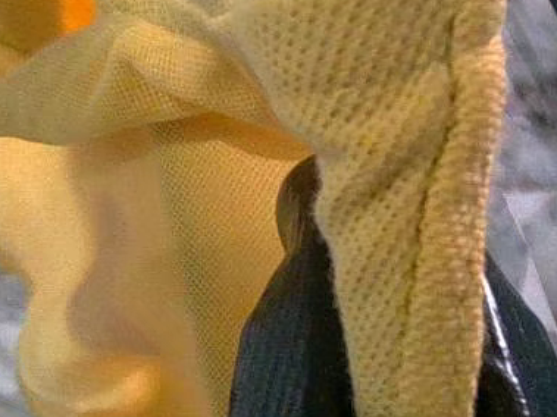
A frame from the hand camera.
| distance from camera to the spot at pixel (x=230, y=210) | 11.5 cm |
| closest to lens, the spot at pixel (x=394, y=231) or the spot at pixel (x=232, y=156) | The spot at pixel (x=394, y=231) |
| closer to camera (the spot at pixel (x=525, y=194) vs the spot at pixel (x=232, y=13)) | The spot at pixel (x=232, y=13) |
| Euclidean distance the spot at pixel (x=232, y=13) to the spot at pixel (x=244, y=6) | 0.3 cm |
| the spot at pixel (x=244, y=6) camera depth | 6.3 cm |
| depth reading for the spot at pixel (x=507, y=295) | 6.6 cm |
